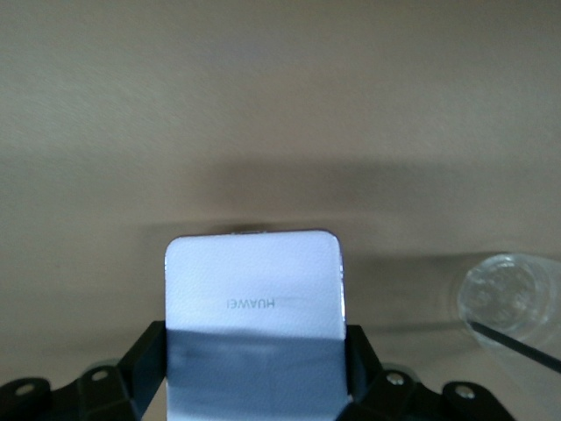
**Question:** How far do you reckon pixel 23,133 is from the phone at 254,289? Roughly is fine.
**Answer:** About 15 cm

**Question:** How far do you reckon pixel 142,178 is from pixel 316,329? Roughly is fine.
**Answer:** About 12 cm

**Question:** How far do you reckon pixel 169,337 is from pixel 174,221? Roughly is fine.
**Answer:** About 7 cm

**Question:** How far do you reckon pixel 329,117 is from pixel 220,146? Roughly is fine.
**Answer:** About 6 cm

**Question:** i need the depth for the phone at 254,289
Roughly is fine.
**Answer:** About 14 cm

